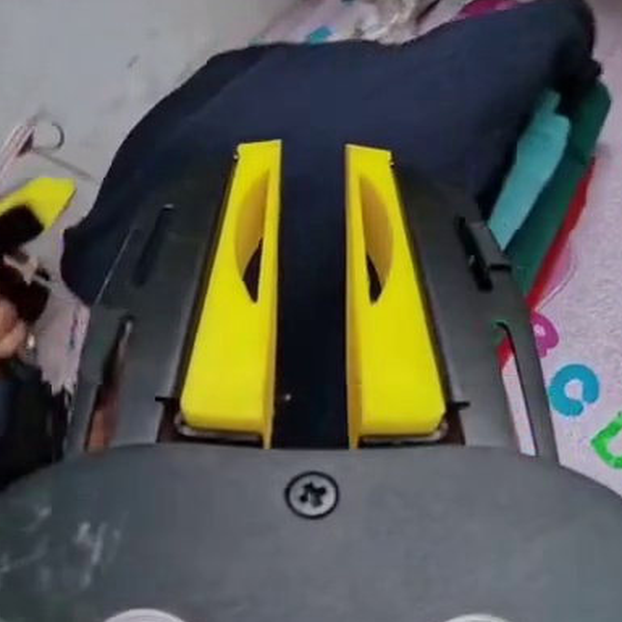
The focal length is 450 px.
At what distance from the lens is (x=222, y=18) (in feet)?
4.304

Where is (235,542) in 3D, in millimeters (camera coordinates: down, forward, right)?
(29, 53, -9)

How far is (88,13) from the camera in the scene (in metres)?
1.128

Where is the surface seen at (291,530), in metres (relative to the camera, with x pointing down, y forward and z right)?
(0.027, 0.055, -0.002)

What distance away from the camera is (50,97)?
4.174 feet

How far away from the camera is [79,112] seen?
4.439 feet

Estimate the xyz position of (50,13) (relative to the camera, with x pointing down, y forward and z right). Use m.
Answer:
(-0.873, 1.077, -0.860)

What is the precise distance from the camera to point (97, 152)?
1480mm

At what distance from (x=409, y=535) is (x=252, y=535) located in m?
0.018

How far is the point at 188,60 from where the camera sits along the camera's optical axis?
54.20 inches

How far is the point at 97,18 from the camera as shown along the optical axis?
115.0 cm

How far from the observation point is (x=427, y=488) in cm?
5.8

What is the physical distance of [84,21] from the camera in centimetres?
114.2
